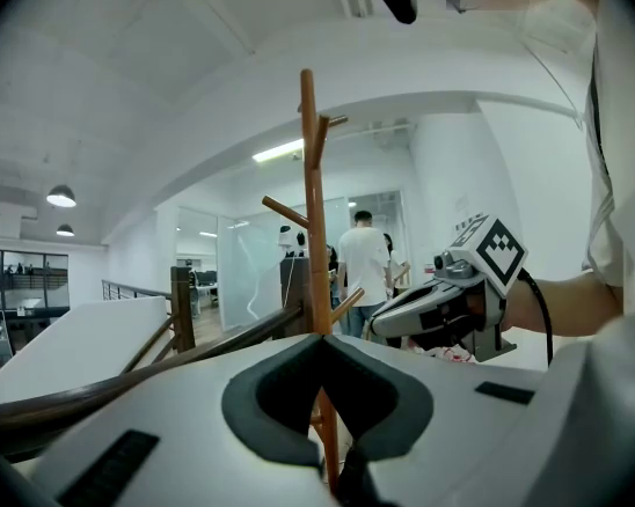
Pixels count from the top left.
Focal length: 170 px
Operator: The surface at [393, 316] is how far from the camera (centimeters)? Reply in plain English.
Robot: The surface at [393, 316] has a depth from the camera of 17.8 cm.
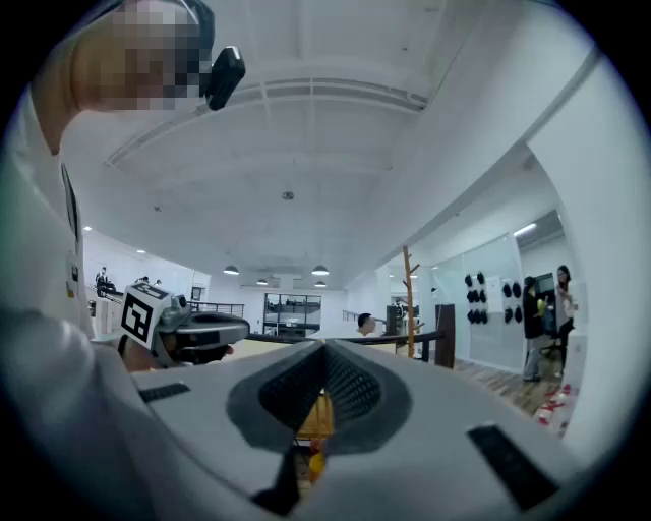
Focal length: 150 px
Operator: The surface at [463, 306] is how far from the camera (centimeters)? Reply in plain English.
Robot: The surface at [463, 306] has a depth from the camera of 270.0 cm.
